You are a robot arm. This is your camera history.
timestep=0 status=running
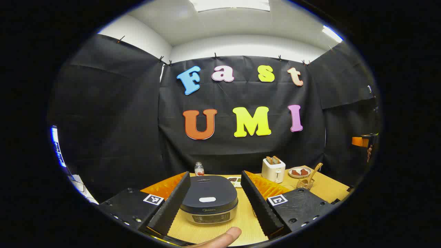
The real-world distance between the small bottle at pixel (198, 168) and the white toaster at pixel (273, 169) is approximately 19.1 inches.
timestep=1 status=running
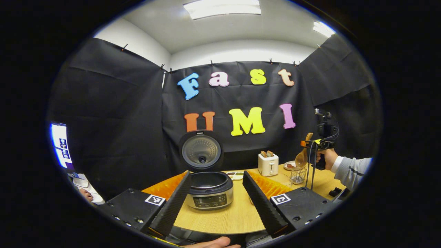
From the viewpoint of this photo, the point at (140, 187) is 26.4 inches away.
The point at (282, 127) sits 40.2 inches from the camera.
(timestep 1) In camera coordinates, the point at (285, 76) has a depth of 42.2 inches.
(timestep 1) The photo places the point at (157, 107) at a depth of 40.5 inches.
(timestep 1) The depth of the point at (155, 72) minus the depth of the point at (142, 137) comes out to 5.6 inches.
